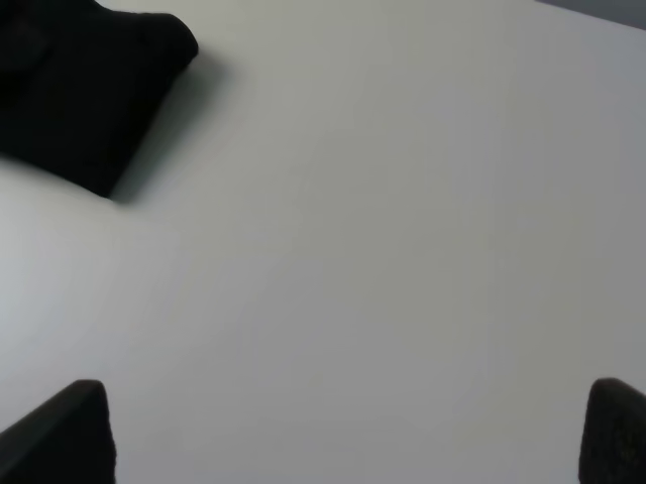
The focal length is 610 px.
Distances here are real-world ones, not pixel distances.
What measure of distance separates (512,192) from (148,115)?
0.305 metres

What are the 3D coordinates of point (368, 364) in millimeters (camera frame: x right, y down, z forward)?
(31, 86, 434)

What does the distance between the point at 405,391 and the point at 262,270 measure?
0.136m

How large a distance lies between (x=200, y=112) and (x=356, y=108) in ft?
0.445

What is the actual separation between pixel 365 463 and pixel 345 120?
0.282m

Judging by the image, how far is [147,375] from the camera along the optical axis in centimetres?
42.2

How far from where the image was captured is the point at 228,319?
0.444m

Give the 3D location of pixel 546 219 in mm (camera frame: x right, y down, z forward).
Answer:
(177, -19, 496)

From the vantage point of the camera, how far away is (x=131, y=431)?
40.6 cm

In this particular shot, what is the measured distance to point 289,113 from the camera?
21.03 inches

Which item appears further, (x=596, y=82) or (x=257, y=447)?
(x=596, y=82)

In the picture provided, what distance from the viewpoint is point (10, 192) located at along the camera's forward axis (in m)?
0.483

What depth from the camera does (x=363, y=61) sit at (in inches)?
22.21

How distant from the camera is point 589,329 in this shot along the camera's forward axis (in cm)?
45.3

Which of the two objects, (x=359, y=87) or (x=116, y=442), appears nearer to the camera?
(x=116, y=442)

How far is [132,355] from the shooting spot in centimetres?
42.8

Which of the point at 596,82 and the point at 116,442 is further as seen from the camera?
the point at 596,82

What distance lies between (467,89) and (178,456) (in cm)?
38.7

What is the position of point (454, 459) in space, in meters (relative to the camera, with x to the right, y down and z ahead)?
(0.085, 0.142, 0.407)

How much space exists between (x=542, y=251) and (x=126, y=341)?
0.318 m

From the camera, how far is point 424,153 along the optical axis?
0.520 m
